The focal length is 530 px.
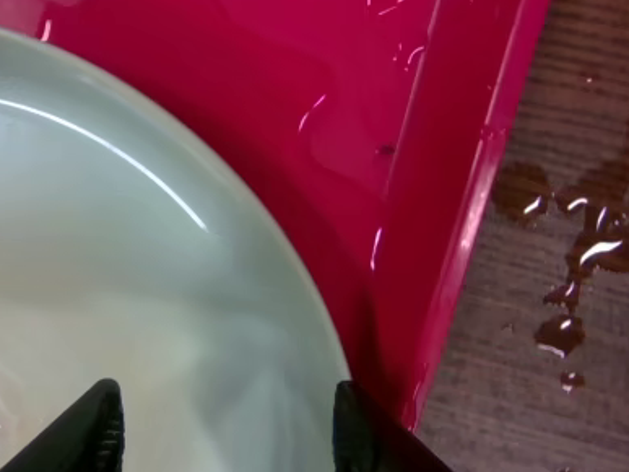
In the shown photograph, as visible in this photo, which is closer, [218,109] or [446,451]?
[218,109]

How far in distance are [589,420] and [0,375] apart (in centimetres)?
13.9

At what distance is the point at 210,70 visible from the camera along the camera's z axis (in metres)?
0.11

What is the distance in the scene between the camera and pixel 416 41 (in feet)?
0.38

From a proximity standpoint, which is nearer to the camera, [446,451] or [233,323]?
[233,323]

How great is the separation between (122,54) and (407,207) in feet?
0.23

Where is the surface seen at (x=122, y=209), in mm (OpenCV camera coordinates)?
(-41, -6, 108)

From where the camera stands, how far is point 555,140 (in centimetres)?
12.4

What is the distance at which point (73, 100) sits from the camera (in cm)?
10.0

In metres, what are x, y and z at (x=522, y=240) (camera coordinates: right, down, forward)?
(0.046, 0.001, 0.128)

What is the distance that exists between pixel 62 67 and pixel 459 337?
10.5 cm

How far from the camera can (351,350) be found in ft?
0.42

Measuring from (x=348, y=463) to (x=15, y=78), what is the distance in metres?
0.10

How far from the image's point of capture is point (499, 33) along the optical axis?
109 mm

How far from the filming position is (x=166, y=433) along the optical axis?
121 millimetres

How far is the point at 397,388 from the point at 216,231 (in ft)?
0.17

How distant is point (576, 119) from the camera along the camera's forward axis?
12.4 cm

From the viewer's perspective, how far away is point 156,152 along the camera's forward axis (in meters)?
0.10

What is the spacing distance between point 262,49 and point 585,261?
0.09m

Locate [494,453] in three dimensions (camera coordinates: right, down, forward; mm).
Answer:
(42, 52, 137)
